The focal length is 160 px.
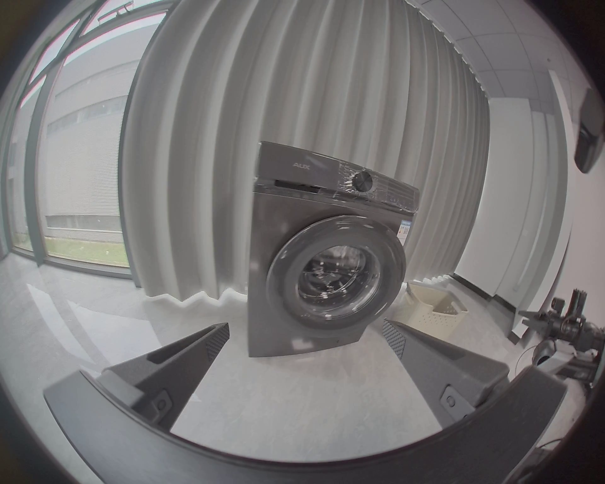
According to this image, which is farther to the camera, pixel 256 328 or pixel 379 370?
pixel 379 370

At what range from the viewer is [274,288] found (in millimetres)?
461

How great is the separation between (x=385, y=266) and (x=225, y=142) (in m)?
0.843

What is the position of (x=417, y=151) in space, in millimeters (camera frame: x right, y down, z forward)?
(822, -640, 917)

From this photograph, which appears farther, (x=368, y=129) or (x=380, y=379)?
(x=368, y=129)

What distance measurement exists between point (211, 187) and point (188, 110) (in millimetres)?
380

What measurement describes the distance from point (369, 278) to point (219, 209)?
748 millimetres

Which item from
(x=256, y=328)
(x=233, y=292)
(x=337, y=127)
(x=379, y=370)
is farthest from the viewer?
(x=233, y=292)

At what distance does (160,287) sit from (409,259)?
1953mm

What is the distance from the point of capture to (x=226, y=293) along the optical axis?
0.986 meters

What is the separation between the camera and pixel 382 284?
21.58 inches

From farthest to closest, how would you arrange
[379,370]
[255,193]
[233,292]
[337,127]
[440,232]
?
1. [440,232]
2. [233,292]
3. [337,127]
4. [379,370]
5. [255,193]

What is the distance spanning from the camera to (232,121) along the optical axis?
60.1 cm

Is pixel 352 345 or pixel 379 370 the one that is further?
pixel 352 345

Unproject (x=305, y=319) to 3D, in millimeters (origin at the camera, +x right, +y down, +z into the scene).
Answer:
(16, 281, 560)

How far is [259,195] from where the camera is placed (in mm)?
391

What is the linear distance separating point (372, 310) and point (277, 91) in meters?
1.055

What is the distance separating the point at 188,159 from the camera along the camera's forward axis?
2.044ft

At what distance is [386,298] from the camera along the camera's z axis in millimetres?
546

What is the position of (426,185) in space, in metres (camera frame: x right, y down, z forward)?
(0.978, -0.440, 1.049)

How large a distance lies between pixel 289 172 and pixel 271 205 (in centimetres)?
9.5

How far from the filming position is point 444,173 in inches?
42.69

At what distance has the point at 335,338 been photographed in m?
0.718
